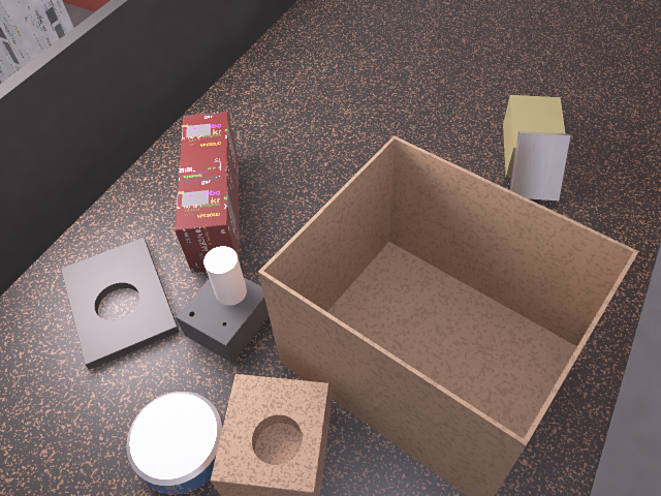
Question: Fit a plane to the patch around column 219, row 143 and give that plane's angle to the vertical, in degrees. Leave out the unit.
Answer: 90

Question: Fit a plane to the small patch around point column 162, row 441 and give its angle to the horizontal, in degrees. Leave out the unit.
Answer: 0

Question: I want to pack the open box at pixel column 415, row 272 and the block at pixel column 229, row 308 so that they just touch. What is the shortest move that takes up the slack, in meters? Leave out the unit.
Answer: 0.042

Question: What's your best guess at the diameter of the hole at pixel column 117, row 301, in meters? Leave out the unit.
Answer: 0.048

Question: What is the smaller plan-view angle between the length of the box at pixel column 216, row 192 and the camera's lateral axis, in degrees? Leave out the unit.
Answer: 84

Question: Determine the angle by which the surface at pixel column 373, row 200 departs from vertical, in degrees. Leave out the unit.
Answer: 0

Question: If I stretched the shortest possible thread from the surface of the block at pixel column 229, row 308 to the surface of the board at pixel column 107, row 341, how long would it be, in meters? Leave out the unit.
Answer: 0.008

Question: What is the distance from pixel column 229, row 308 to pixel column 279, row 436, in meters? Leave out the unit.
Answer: 0.142

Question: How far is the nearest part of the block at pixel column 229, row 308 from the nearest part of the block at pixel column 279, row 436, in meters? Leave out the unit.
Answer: 0.040

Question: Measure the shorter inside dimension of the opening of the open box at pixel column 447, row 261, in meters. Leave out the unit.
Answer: 0.186

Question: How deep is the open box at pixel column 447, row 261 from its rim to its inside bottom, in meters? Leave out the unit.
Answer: 0.158

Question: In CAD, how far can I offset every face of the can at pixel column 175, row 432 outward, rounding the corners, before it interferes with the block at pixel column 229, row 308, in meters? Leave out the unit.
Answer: 0.051

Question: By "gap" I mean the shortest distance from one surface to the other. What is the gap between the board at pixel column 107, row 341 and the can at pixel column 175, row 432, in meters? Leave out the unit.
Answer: 0.078

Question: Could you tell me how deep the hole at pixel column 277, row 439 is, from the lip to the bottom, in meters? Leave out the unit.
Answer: 0.019

